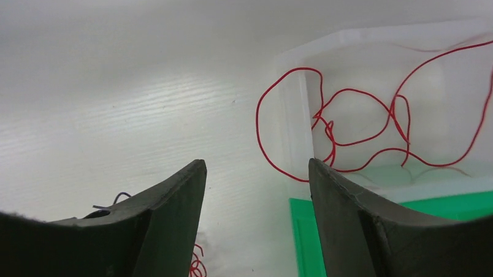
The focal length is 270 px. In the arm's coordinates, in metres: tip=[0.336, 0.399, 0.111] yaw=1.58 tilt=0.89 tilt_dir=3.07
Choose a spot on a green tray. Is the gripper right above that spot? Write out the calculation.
Green tray: pixel (466, 206)
Spot straight below the gripper: (246, 151)
Gap right in the picture: about 0.148 m
Gap up in the picture: about -0.034 m
Picture right, in the arm's axes = (cos(yaw), sin(yaw)) = (cos(1.58), sin(1.58)) = (-0.009, 1.000)
Picture up, in the arm's axes = (-sin(yaw), cos(yaw)) = (-1.000, -0.009)
Move = gap right * picture right + gap up * picture up = 0.148 * (-0.009, 1.000) + (-0.034) * (-1.000, -0.009) = (0.033, 0.148) m
New position = tip + move = (0.336, 0.399) + (0.033, 0.148) = (0.369, 0.547) m
Length of the move = sqrt(0.033^2 + 0.148^2) = 0.152 m
Lined up (within 0.02 m)? 0.152 >= 0.02, so no
